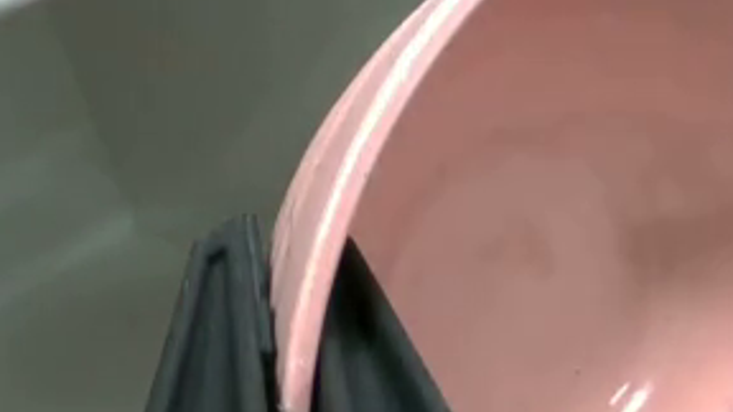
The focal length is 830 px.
Calculate the distance from point [515, 382] to point [436, 207]. I need it in mm. Answer: About 39 millimeters.
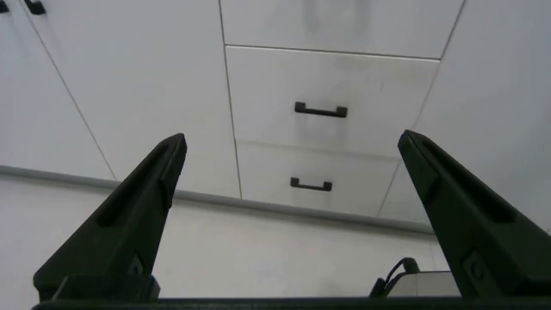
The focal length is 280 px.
Calculate the distance from point [347, 53] to point [498, 24]. I need it in mm. Answer: About 216 millimeters.
